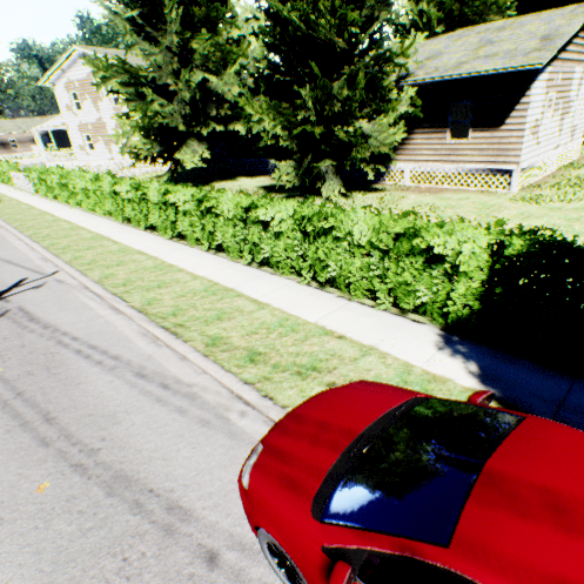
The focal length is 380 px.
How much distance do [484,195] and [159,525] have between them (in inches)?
630

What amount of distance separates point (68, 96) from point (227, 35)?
22.3m

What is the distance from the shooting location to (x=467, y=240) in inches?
227

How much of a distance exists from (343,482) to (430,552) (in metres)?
0.92

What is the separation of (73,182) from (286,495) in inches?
761

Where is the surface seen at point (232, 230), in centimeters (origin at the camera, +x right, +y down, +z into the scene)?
(-161, -165, 1037)

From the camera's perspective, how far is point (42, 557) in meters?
3.75

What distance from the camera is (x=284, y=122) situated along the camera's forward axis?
609 inches

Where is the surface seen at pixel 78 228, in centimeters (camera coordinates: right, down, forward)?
(-889, -263, 1621)

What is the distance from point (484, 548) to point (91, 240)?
15268mm

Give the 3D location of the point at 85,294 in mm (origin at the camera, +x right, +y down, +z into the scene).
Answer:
(-5252, 74, 9863)

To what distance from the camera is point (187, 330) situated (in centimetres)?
735

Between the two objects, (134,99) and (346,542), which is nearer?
(346,542)

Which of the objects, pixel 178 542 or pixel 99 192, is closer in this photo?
pixel 178 542

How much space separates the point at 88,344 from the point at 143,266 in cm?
398

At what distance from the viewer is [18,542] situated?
3933 millimetres

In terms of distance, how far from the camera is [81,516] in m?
4.12

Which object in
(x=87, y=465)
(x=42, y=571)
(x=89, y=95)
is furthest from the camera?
(x=89, y=95)

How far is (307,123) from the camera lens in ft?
51.2

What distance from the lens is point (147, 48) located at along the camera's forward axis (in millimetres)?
20047

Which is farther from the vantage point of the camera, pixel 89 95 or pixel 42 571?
pixel 89 95

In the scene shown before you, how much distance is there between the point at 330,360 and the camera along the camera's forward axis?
236 inches

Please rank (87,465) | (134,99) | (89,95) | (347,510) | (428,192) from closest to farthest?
(347,510) → (87,465) → (428,192) → (134,99) → (89,95)
